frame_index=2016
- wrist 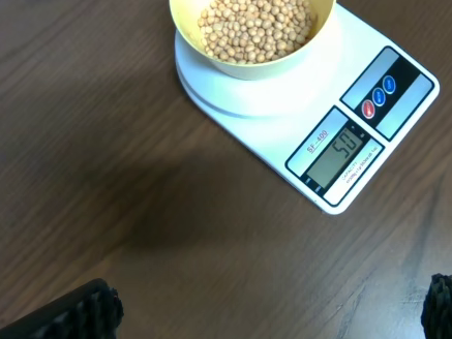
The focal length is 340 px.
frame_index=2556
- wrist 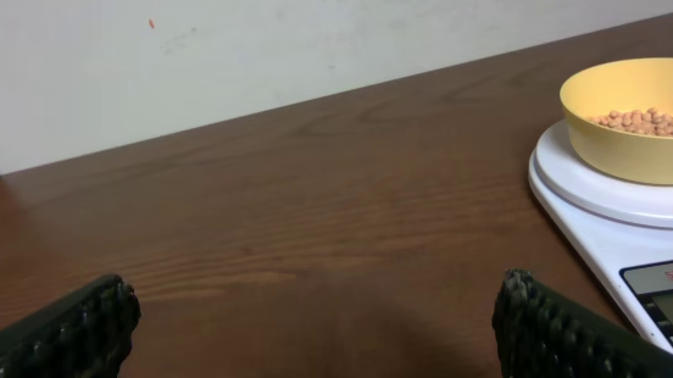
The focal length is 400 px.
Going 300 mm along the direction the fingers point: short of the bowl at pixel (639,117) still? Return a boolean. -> False
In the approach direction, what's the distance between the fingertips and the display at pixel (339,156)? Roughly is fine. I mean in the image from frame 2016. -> Roughly 187 mm ahead of the tips.
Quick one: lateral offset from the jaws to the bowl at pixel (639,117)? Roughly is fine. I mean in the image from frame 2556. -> Just about 256 mm to the right.
